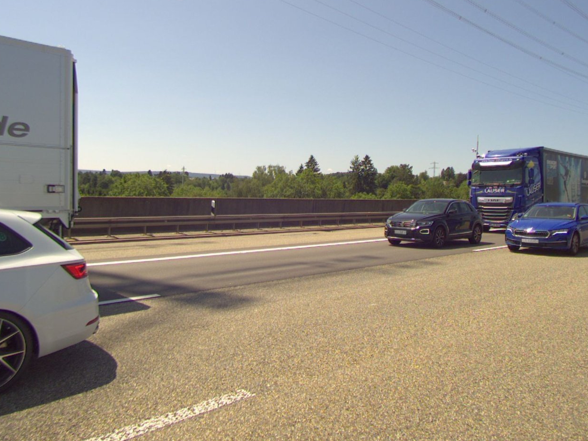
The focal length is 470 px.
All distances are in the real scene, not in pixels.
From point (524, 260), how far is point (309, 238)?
24.3 ft

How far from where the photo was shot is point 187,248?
13.4 metres

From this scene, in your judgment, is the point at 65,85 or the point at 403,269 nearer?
the point at 65,85

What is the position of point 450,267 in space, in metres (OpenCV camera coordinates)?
(3.40, 0.98, 10.64)

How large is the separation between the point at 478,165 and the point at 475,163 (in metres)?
0.22

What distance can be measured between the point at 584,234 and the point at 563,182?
1158 cm

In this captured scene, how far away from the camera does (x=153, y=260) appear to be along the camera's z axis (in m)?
10.9

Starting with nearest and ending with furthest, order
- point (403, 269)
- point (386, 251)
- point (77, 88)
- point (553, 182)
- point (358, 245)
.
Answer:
1. point (77, 88)
2. point (403, 269)
3. point (386, 251)
4. point (358, 245)
5. point (553, 182)

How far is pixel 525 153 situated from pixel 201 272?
17.9 meters

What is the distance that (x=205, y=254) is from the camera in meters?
12.1

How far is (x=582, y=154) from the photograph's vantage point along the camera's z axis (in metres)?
25.7

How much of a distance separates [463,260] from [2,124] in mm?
10163

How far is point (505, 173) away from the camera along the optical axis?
23.8 m

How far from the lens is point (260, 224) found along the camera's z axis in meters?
21.4

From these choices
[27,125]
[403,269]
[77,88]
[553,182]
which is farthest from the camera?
[553,182]

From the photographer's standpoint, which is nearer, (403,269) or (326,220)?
(403,269)

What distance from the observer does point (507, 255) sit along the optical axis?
42.6ft

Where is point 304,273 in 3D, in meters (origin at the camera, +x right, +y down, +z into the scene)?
(0.19, 1.00, 9.38)

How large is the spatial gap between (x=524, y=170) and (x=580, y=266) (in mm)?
12287

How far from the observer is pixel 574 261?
12.1 m

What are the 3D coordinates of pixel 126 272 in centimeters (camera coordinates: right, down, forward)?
(-330, 99, 908)

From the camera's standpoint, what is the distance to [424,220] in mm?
14806

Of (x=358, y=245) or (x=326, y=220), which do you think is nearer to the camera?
(x=358, y=245)
